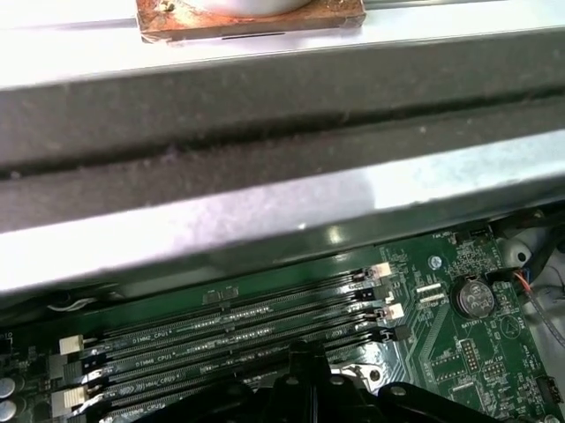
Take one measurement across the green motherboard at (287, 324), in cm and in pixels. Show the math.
True size: about 25.7 cm
Endpoints: (23, 326), (525, 324)
Apparent size = sqrt((525 - 23)^2 + (326 - 324)^2) = 502 px
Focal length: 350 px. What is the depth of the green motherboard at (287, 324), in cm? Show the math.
Distance = focal length * true size / apparent size = 350 * 25.7 / 502 = 17.9 cm
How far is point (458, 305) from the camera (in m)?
0.186
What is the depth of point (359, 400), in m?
0.086
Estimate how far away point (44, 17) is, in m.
0.221
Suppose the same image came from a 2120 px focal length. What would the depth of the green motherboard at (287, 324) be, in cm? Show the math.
Distance = focal length * true size / apparent size = 2120 * 25.7 / 502 = 108.5 cm
